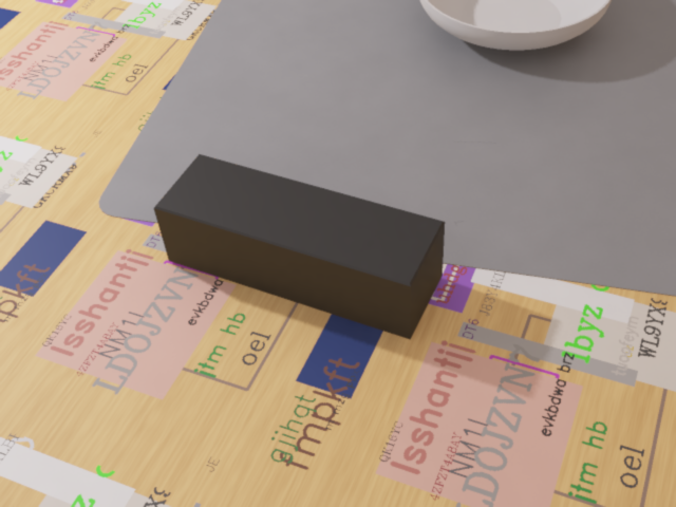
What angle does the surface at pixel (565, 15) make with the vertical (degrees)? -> 69
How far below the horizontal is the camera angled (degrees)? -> 47
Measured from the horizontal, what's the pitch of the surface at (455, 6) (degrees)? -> 23
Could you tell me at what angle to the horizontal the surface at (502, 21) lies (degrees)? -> 0
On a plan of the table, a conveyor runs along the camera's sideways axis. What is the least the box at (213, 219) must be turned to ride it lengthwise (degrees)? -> 25
